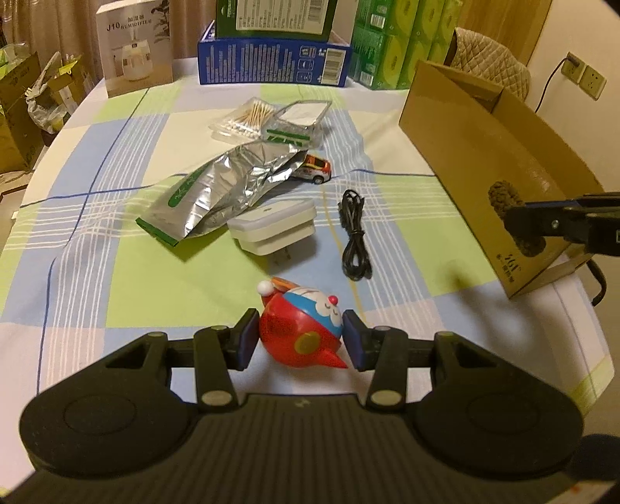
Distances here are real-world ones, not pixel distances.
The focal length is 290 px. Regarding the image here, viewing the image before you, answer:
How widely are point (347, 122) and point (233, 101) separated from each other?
0.619 feet

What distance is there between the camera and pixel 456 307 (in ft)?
0.832

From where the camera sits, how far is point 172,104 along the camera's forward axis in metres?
0.404

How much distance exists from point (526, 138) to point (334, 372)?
0.504 m

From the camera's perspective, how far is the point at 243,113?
37.1 centimetres

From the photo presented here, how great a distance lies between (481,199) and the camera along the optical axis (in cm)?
29.5

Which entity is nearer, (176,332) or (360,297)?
(176,332)

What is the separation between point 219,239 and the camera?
10.45 inches

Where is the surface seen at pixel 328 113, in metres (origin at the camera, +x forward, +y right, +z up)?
(0.437, 0.043, 0.217)

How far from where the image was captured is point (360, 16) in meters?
0.438

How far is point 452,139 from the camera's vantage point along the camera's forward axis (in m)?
0.326

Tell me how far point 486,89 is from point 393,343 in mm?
530

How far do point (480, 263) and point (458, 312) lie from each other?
0.082m

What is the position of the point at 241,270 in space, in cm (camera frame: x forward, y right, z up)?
(24.9, -5.3, -2.2)

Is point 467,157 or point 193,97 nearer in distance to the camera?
point 467,157

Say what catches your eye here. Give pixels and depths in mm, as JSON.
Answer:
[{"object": "cotton swab bag", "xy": [246, 118], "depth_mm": 369}, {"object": "checked tablecloth", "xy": [97, 240], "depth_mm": 240}, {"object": "red cartoon toy", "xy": [300, 332], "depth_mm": 130}]

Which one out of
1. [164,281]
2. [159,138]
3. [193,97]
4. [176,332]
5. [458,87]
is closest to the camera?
[176,332]

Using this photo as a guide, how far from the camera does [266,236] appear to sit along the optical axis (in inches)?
8.53
